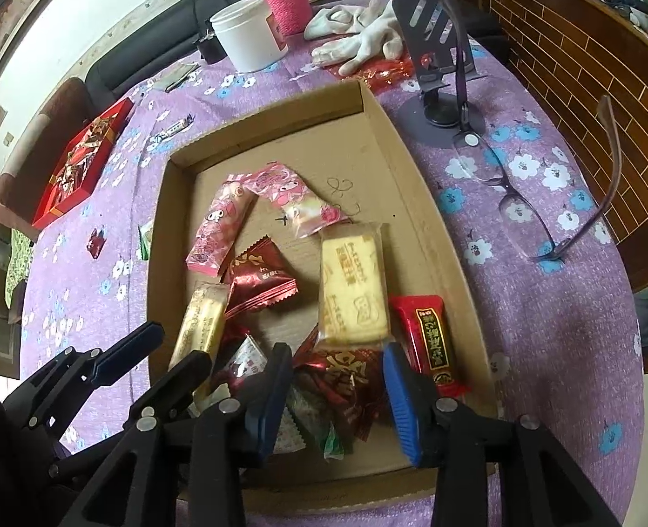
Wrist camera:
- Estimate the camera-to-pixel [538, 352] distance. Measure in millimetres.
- It's about 138 mm away.
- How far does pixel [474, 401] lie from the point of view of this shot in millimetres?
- It's roughly 129 mm from the lens.
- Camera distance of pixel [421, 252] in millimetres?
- Maybe 184 mm.
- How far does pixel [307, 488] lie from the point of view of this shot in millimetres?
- That's 137 mm.
